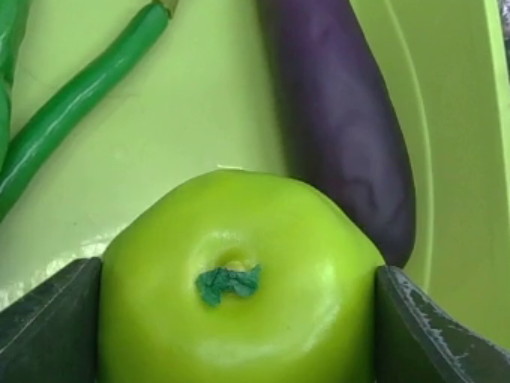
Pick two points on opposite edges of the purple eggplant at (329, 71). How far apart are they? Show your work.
Actual span ≈ 4.5 cm
Endpoints: (275, 85), (376, 60)
Apparent span = √((376 - 275)² + (85 - 60)²) = 104 px
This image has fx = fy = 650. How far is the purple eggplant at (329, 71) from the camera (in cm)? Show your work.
Depth = focal length × actual span / apparent span = 650 × 4.5 / 104 = 28.1 cm
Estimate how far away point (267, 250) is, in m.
0.134
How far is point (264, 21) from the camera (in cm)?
30.0
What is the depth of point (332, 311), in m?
0.127
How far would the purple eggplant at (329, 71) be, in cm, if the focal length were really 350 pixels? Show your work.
Depth = focal length × actual span / apparent span = 350 × 4.5 / 104 = 15.1 cm
